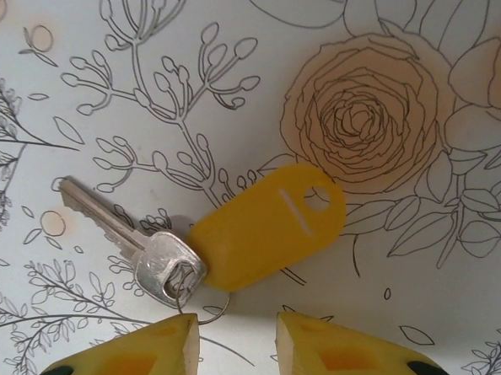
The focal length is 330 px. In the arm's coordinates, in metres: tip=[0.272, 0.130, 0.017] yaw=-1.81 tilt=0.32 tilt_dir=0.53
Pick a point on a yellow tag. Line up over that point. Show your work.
Yellow tag: pixel (269, 223)
Going straight down, the gripper lands at: (242, 314)
Error right in the image ≈ 0.008 m
Error up in the image ≈ 0.030 m
Image right, in the arm's axes = (cos(yaw), sin(yaw)) = (cos(-1.81), sin(-1.81)) = (-0.237, -0.972)
Image up, in the arm's axes = (-sin(yaw), cos(yaw)) = (0.972, -0.237)
Move = error right * image right + error up * image up = 0.008 * (-0.237, -0.972) + 0.030 * (0.972, -0.237) = (0.027, -0.015) m
Target = tip + move = (0.272, 0.130) + (0.027, -0.015) = (0.299, 0.115) m
Distance to move = sqrt(0.027^2 + (-0.015)^2) = 0.031 m
Lined up already (within 0.02 m)? 0.031 >= 0.02, so no
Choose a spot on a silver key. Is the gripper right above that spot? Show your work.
Silver key: pixel (142, 244)
Going straight down, the gripper lands at: (242, 314)
Error right in the image ≈ -0.030 m
Error up in the image ≈ 0.021 m
Image right, in the arm's axes = (cos(yaw), sin(yaw)) = (cos(-1.81), sin(-1.81)) = (-0.237, -0.972)
Image up, in the arm's axes = (-sin(yaw), cos(yaw)) = (0.972, -0.237)
Move = error right * image right + error up * image up = -0.030 * (-0.237, -0.972) + 0.021 * (0.972, -0.237) = (0.028, 0.024) m
Target = tip + move = (0.272, 0.130) + (0.028, 0.024) = (0.300, 0.154) m
Distance to move = sqrt(0.028^2 + 0.024^2) = 0.037 m
Lined up (within 0.02 m)? 0.037 >= 0.02, so no
